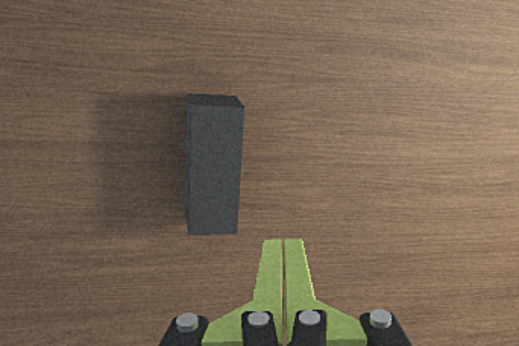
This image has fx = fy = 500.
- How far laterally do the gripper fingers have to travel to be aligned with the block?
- Left by 53 millimetres
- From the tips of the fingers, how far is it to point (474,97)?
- Approximately 390 millimetres
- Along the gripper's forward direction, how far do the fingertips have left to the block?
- Approximately 236 millimetres
